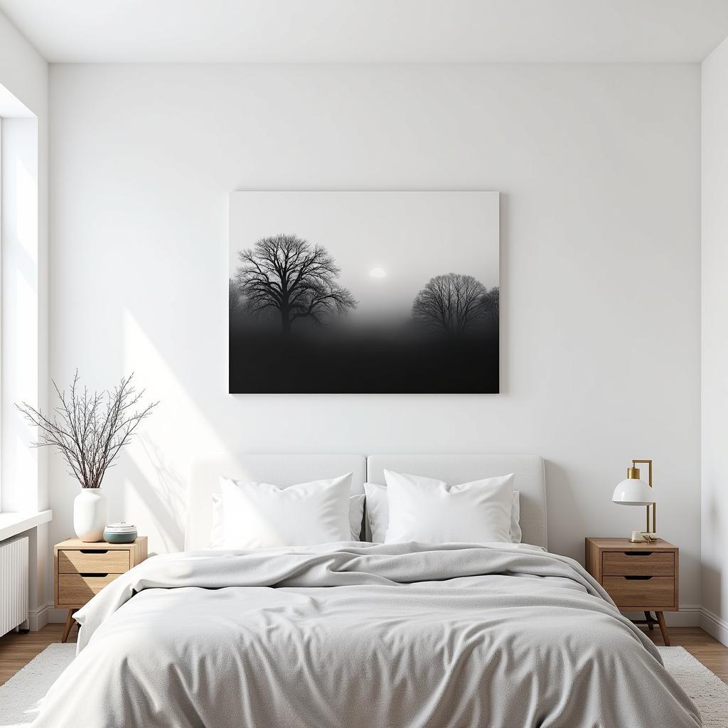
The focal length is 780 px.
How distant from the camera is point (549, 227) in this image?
14.5 ft

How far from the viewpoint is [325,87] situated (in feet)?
14.5

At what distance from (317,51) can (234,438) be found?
2195mm

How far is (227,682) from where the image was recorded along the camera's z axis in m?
2.41

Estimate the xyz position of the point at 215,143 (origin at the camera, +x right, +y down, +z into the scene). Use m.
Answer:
(-0.84, -1.25, 4.42)

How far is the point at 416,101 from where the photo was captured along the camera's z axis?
174 inches

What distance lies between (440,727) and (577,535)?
2.22 meters

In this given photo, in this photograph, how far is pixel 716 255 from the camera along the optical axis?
13.9ft

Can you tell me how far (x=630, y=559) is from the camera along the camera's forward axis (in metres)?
4.05

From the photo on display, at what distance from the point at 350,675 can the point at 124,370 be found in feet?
8.36

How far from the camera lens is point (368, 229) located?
436 cm

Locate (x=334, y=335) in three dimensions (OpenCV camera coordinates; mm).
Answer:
(-165, -161, 4359)

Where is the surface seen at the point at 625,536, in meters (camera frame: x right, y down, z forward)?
(1.48, 0.97, 4.38)

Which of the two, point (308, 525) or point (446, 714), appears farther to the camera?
point (308, 525)

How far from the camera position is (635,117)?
443 centimetres

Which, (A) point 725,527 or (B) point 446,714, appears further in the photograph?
(A) point 725,527

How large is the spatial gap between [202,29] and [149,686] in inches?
125

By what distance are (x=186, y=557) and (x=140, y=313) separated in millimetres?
1596

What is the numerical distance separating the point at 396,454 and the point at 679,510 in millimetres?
1629

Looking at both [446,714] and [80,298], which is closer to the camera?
[446,714]

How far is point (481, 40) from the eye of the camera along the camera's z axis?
4156 mm
